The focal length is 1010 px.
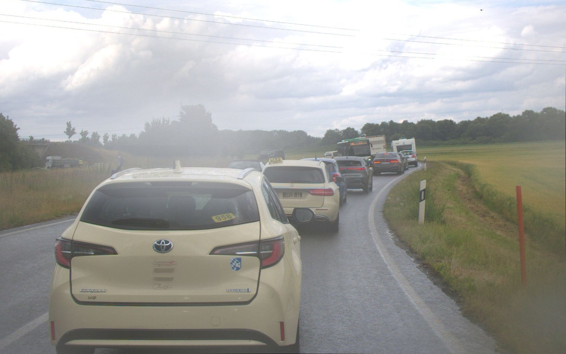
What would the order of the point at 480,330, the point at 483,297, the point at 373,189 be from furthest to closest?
the point at 373,189, the point at 483,297, the point at 480,330

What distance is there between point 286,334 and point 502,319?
3569 mm

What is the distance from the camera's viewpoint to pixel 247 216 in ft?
21.6

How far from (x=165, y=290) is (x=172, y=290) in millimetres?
47

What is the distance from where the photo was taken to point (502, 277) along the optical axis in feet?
40.0

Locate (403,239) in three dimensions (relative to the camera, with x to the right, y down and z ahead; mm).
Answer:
(2304, 1234, 19088)

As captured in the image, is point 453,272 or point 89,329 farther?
point 453,272

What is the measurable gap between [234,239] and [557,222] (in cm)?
2146

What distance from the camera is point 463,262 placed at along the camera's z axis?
546 inches

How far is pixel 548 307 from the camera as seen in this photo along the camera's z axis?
9407 mm

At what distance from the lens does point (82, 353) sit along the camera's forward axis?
6.34 metres

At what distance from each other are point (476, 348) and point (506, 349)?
0.84ft

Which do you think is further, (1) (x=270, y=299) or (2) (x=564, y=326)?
(2) (x=564, y=326)

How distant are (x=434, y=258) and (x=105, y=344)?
30.0ft

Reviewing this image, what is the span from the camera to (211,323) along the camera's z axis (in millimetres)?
6258

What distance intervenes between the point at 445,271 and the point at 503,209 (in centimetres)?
2592

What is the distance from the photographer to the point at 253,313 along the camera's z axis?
6.22m

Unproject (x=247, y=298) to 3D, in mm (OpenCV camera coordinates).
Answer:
(-209, 778, 6316)

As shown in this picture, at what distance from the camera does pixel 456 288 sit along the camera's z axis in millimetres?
11604

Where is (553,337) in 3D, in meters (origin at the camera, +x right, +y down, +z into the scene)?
(2.22, 1.33, 8.25)

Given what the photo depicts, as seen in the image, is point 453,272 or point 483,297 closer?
point 483,297

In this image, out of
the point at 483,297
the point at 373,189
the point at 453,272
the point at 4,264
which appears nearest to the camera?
the point at 483,297

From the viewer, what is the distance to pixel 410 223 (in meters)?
21.9
